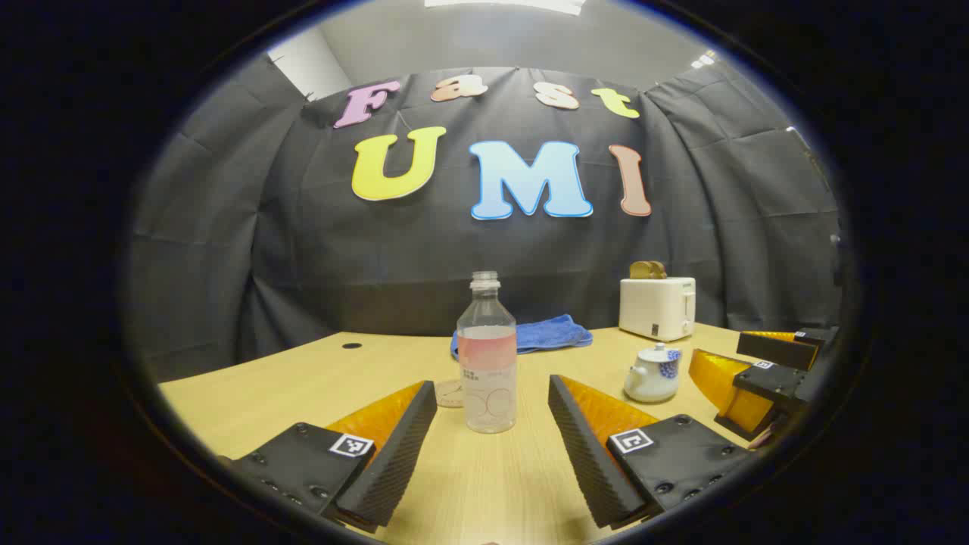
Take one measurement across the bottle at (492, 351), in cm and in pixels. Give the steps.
Physical span ≈ 5.9 cm
Endpoints: (458, 353), (516, 351)
Span in pixels = √((516 − 458)² + (353 − 351)²) = 58 px
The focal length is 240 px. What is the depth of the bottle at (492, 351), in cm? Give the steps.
Distance from the camera = focal length × physical span / span in pixels = 240 × 5.9 / 58 = 24.4 cm
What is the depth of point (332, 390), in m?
0.314
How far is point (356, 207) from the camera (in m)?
0.711
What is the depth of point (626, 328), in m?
0.624
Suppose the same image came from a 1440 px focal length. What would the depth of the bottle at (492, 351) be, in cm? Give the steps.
Distance from the camera = focal length × physical span / span in pixels = 1440 × 5.9 / 58 = 146.5 cm
